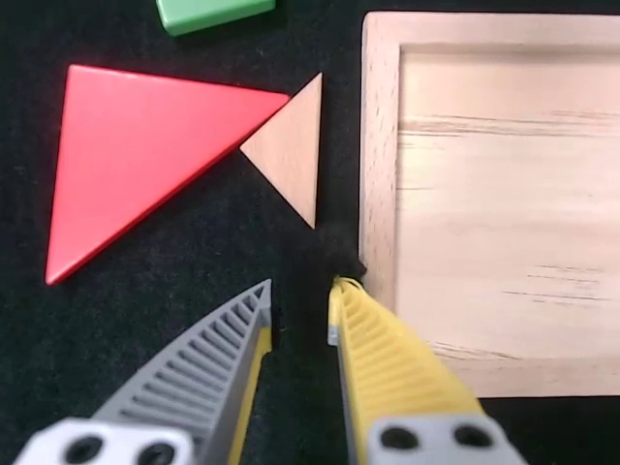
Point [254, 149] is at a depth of 0.135m.
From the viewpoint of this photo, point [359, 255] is 0.145m away.
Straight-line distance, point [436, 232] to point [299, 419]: 0.076m.
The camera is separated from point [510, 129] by 0.143m.
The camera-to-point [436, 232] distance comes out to 0.144m.
